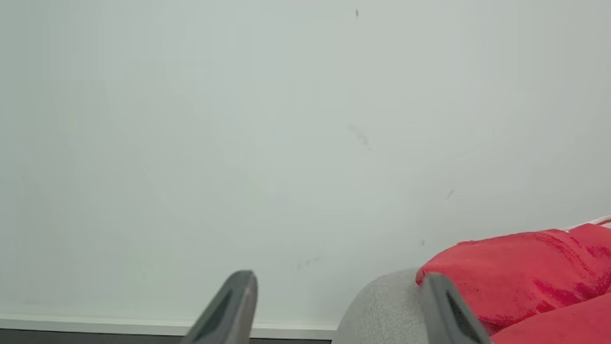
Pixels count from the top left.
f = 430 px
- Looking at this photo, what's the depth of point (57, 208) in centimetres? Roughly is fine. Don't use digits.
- seventy centimetres
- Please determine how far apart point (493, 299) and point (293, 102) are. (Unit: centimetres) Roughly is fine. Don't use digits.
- forty-three centimetres
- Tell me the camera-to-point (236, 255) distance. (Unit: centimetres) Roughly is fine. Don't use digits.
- seventy-two centimetres
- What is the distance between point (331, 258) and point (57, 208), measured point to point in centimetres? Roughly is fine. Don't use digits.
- forty-five centimetres
